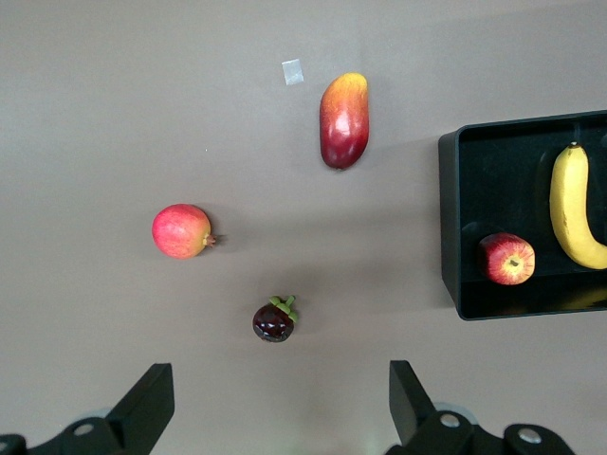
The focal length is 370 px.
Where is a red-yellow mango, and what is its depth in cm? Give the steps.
Location: (343, 119)
Edge pixels: (344, 74), (344, 169)
Size in the image = 169 − 74 = 95 px
Actual size ≈ 11.7 cm
Distance from the camera = focal length × actual size ÷ size in the image = 370 × 11.7 ÷ 95 = 45.6 cm
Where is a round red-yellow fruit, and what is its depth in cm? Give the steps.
Location: (181, 230)
Edge pixels: (153, 240), (209, 222)
Size in the image = √((209 − 153)² + (240 − 222)²) = 59 px
Actual size ≈ 7.8 cm
Distance from the camera = focal length × actual size ÷ size in the image = 370 × 7.8 ÷ 59 = 48.9 cm
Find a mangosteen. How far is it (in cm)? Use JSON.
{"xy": [275, 321], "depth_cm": 53.1}
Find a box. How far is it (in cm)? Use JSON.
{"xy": [453, 238], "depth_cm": 45.7}
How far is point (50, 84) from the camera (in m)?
0.513
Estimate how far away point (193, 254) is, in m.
0.514
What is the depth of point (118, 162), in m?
0.535
